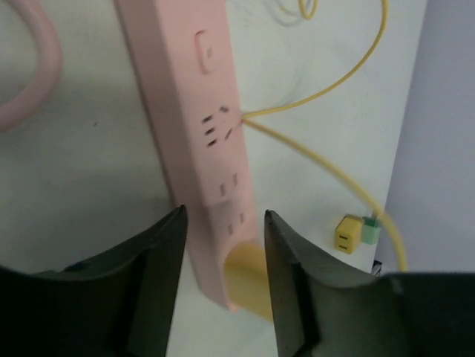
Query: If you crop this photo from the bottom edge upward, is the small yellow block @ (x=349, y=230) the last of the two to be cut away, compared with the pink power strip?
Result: no
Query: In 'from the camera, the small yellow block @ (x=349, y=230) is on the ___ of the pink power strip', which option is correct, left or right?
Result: right
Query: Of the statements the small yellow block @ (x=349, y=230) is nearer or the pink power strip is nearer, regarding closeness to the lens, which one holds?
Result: the pink power strip is nearer
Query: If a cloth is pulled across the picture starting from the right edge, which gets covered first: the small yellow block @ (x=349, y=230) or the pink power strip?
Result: the small yellow block
